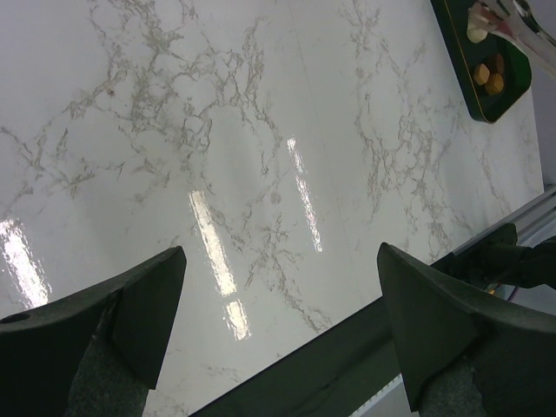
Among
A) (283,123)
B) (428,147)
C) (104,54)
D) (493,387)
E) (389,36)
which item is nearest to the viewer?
(493,387)

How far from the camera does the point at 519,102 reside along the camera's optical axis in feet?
2.02

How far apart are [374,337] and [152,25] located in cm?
42.1

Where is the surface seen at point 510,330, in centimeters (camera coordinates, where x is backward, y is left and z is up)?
(-6.3, -4.2, -2.2)

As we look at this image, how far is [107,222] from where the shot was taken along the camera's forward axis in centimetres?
27.9

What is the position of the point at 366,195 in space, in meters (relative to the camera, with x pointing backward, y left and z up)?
(-0.425, -0.104, 0.018)

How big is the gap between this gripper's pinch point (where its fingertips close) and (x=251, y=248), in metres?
0.20

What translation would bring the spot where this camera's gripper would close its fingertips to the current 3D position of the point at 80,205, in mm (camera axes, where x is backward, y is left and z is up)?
(-119, 160, 22)

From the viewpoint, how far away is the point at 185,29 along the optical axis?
1.010ft

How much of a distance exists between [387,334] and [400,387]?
86 mm

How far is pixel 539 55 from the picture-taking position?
41.1 centimetres

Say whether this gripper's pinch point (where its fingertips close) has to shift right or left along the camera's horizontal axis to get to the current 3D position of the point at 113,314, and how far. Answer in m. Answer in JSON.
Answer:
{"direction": "left", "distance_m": 0.042}

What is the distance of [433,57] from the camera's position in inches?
19.20

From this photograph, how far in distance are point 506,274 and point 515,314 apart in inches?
20.45

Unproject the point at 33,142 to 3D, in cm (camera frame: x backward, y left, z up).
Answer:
(-25.2, 18.7, 5.1)

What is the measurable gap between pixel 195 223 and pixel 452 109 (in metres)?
0.42

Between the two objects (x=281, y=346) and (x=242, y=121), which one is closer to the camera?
(x=242, y=121)

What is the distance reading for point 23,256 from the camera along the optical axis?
0.25 meters

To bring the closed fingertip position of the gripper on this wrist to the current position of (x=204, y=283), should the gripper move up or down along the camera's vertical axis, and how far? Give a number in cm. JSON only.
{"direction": "down", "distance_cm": 5.2}

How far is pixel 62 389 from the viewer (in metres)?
0.07

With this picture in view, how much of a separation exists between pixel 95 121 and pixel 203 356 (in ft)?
0.76

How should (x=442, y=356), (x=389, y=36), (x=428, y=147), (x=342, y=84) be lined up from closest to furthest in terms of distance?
(x=442, y=356) < (x=342, y=84) < (x=389, y=36) < (x=428, y=147)

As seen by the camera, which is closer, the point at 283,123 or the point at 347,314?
the point at 283,123

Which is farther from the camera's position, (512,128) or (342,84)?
(512,128)

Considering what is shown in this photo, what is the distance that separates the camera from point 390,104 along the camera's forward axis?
17.49 inches

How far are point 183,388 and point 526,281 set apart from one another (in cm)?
47.0

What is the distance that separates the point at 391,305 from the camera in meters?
0.13
